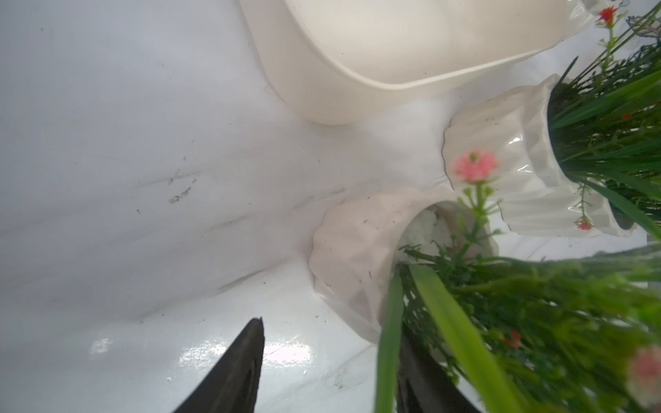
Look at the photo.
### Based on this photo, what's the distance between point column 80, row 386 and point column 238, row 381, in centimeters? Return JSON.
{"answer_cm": 11.6}

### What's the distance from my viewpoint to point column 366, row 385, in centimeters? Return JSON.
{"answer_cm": 18.2}

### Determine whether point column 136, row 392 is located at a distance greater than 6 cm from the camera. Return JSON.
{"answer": true}

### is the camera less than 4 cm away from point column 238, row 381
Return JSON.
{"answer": false}

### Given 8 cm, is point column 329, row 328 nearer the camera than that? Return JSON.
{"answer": false}

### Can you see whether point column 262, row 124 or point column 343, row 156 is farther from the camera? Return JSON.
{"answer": "point column 343, row 156"}

